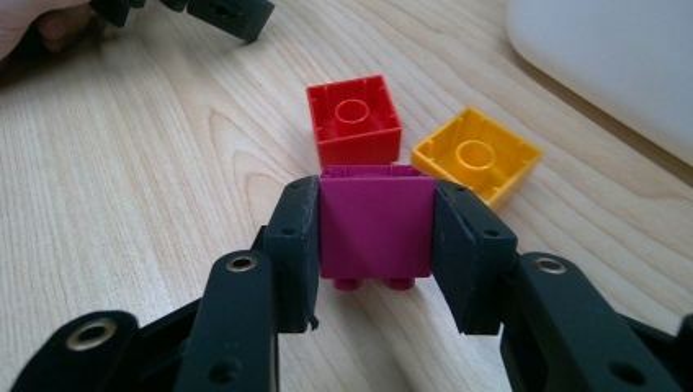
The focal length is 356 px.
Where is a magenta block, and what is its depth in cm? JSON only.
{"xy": [377, 221], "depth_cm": 8.9}
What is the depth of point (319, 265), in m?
0.091
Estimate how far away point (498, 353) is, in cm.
10.6
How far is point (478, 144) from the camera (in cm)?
10.8
